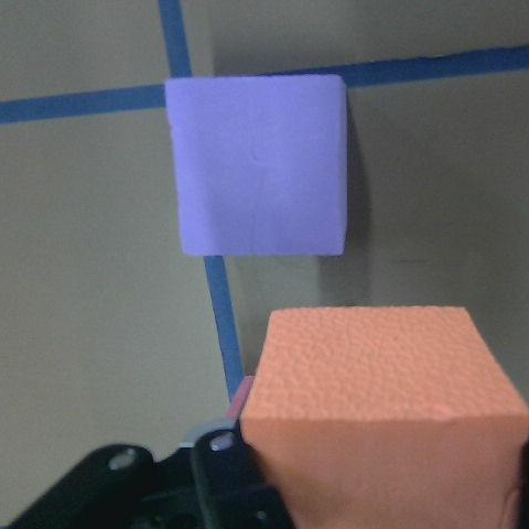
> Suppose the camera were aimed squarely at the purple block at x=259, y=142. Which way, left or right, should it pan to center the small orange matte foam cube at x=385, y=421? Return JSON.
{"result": "right"}
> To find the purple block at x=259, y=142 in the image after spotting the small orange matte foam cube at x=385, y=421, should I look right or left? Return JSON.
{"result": "left"}
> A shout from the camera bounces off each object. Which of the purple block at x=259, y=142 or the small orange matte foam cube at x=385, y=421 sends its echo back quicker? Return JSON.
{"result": "the small orange matte foam cube"}
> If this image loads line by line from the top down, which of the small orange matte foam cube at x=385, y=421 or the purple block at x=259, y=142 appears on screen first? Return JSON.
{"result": "the purple block"}
